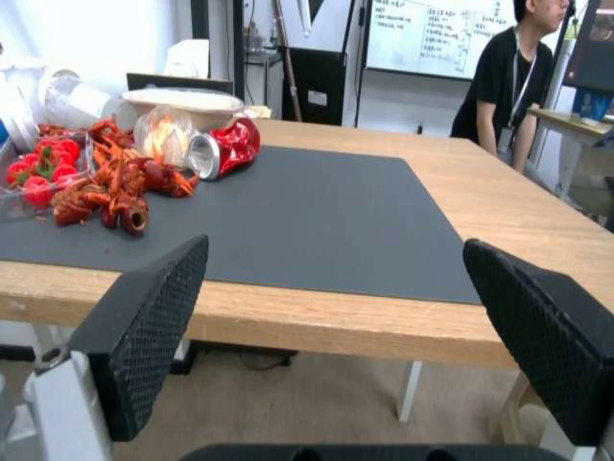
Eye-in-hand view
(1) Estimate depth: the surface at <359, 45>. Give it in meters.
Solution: 2.548 m
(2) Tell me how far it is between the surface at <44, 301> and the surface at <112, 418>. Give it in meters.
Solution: 0.241 m
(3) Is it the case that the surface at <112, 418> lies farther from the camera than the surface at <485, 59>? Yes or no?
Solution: No
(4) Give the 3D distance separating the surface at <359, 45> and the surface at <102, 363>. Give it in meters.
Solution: 2.784 m
